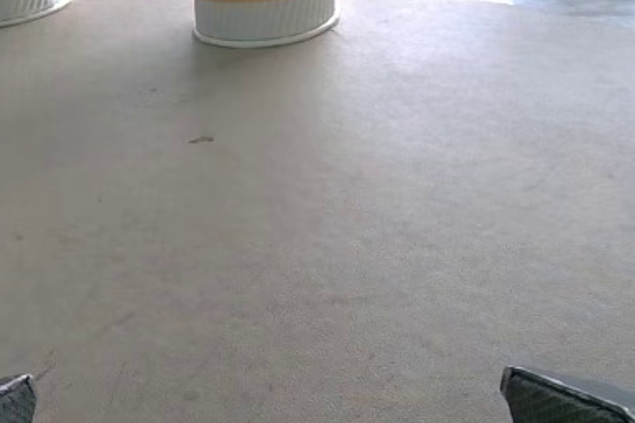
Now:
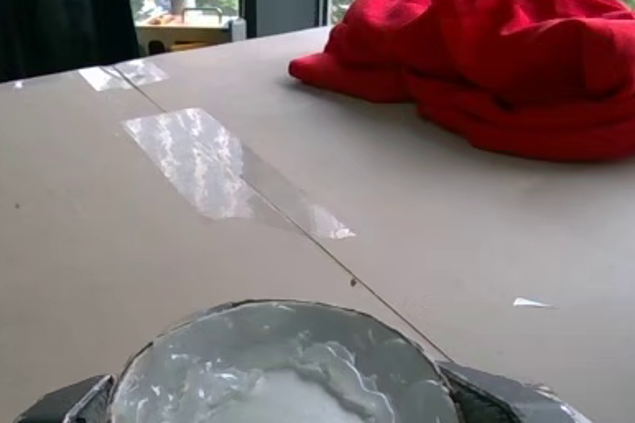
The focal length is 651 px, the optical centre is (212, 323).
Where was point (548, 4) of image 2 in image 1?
out of view
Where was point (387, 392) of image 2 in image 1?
out of view
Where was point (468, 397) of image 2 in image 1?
on the gripper
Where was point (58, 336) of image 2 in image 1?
out of view
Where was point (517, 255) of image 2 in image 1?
out of view
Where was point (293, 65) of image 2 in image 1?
out of view
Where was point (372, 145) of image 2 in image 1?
out of view
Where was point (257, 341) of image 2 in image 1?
out of view
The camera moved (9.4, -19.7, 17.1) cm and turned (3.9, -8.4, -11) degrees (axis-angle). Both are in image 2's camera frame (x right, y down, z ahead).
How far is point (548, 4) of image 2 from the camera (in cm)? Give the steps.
Match in image 1: out of view, so can't triangulate
Estimated depth ≈ 39.4 cm
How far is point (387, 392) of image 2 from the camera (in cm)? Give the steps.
Match in image 1: out of view, so can't triangulate
Estimated depth ≈ 9.1 cm
